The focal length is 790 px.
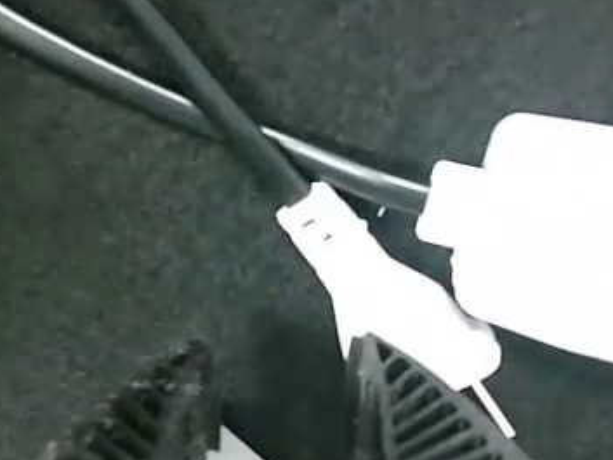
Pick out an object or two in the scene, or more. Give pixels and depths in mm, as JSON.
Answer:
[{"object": "plug", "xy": [391, 306], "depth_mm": 120}]

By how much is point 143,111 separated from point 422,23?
1.66 inches

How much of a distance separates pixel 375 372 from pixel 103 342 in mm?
47

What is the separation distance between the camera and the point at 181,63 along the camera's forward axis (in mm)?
114

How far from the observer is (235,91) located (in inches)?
4.57

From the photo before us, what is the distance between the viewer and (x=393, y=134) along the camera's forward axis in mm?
119

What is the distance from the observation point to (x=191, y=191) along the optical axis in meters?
0.121

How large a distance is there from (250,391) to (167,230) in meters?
0.032

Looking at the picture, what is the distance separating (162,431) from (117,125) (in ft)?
0.148

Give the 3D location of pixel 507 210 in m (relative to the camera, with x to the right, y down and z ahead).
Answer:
(0.028, -0.003, 0.109)

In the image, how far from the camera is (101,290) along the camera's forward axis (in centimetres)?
12.6

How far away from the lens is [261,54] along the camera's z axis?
0.114 m

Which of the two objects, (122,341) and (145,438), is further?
(122,341)

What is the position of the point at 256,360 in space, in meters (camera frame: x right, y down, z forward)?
(-0.008, 0.022, 0.131)

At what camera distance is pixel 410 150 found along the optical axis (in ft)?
0.392

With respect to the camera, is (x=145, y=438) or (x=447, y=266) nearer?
(x=145, y=438)

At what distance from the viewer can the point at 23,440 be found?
13.6 cm
